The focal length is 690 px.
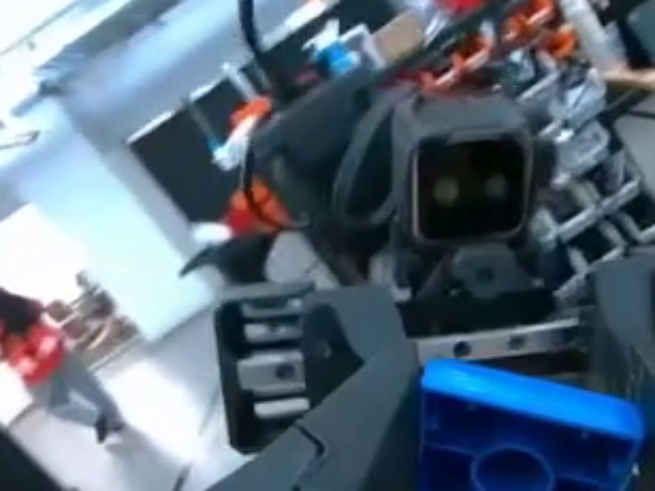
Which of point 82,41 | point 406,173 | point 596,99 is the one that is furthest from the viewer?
point 82,41

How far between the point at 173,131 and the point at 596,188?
10.030 feet

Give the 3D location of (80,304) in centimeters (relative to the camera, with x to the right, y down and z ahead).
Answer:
(-158.9, 38.8, 492.5)

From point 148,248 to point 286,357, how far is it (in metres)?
4.81

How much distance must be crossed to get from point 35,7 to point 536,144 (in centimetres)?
466.1

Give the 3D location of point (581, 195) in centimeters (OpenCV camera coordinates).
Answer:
(82.3, -16.5, 213.4)

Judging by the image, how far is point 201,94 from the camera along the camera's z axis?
14.673 ft

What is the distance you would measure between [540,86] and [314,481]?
2.15 m

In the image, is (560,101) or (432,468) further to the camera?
(560,101)

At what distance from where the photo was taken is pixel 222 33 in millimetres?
4674

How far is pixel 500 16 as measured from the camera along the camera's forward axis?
208.7 cm

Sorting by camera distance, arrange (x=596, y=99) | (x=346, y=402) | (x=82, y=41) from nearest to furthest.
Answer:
(x=346, y=402), (x=596, y=99), (x=82, y=41)

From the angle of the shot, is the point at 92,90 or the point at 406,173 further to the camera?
the point at 92,90

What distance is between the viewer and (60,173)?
15.718 ft

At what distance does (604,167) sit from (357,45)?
0.88 m

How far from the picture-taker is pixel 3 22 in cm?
437.6

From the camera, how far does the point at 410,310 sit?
0.23 metres

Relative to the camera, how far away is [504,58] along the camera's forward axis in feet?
6.83

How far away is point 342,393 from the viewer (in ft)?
0.28

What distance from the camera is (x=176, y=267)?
4952 millimetres

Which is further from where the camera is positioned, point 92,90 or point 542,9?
point 92,90

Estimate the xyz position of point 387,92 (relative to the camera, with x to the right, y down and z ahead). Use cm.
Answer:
(2.6, -6.4, 29.2)

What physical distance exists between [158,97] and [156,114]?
0.363 ft
